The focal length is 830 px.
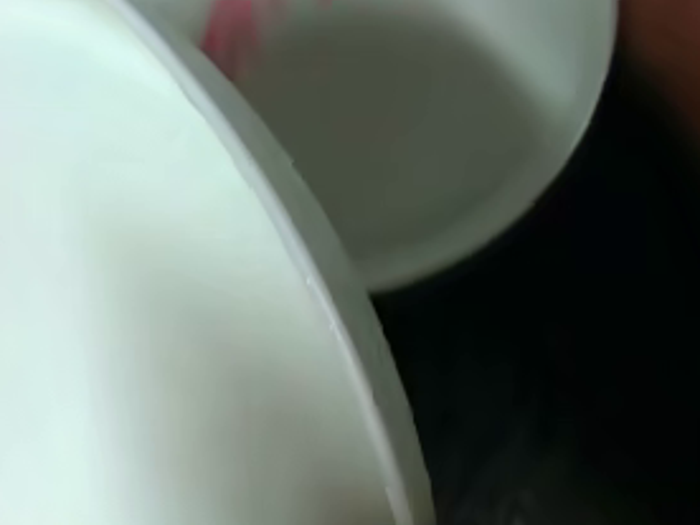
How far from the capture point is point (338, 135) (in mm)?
274

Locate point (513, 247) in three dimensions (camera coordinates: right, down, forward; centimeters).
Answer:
(5.3, -0.5, 26.4)

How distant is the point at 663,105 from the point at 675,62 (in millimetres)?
18

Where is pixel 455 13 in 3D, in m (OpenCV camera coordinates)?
(0.036, -0.084, 0.279)

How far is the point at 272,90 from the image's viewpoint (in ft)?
0.91

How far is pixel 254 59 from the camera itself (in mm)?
279

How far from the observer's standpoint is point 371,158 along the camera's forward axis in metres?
0.27

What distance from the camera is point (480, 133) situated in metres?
0.27

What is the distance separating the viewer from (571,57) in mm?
267

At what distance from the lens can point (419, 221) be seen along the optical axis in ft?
0.86

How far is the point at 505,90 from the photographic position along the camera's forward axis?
0.27 m

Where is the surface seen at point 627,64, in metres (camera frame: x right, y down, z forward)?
(0.099, -0.071, 0.289)

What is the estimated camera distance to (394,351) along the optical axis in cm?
25.8
